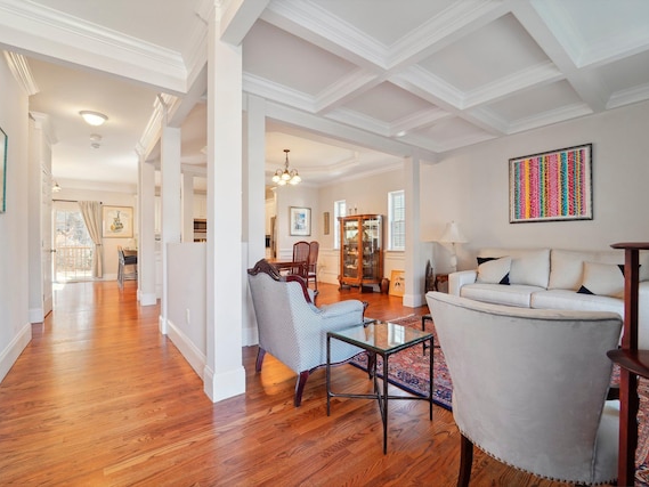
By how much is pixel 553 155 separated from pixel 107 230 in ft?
32.8

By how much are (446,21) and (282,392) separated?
291 centimetres

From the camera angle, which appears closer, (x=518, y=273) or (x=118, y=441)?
(x=118, y=441)

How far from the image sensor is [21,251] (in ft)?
10.1

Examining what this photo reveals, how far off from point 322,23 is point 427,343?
302 centimetres

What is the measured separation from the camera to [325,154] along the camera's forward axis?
6176mm

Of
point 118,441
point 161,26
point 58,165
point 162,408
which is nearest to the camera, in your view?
point 118,441

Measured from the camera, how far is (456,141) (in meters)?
5.09

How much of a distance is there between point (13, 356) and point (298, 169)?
5.54 m

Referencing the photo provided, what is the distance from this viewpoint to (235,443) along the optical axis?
168cm

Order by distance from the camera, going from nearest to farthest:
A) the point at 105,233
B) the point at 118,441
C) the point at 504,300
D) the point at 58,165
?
the point at 118,441 < the point at 504,300 < the point at 58,165 < the point at 105,233

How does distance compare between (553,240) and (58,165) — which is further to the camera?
(58,165)

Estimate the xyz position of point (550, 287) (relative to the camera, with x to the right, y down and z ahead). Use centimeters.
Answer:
(269, 53, 377)

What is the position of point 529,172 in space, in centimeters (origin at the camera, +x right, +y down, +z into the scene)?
(281, -97, 433)

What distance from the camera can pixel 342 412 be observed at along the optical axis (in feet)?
6.51

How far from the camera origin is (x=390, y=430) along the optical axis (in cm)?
179

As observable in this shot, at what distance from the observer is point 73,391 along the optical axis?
225 centimetres

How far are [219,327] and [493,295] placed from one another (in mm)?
3224

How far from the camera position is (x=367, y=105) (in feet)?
12.6

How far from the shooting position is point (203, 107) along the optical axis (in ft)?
12.3

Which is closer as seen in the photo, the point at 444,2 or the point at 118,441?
the point at 118,441

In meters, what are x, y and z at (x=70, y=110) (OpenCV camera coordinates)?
(-3.16, -1.66, 4.00)

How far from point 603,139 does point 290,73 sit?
3.72 metres
